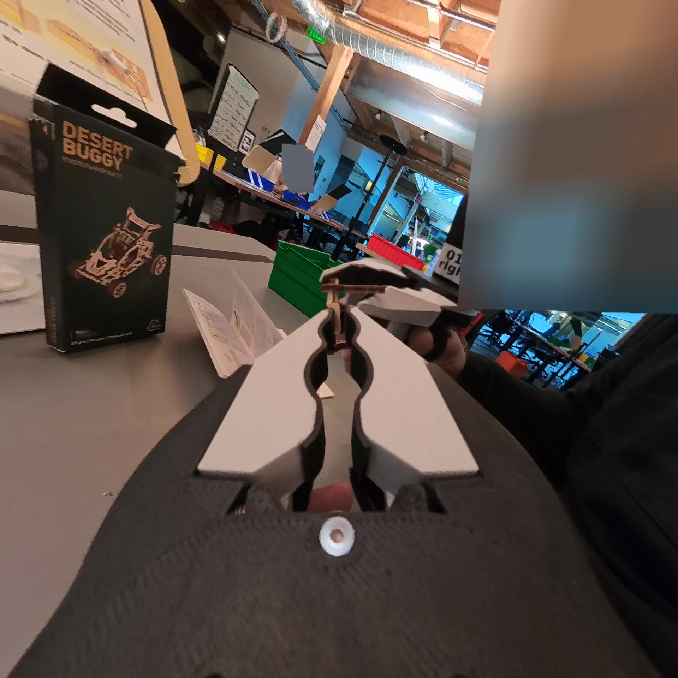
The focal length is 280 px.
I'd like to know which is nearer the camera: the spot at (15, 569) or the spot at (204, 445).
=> The spot at (204, 445)
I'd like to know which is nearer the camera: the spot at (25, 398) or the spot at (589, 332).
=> The spot at (25, 398)
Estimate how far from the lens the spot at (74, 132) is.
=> Approx. 19.9 centimeters
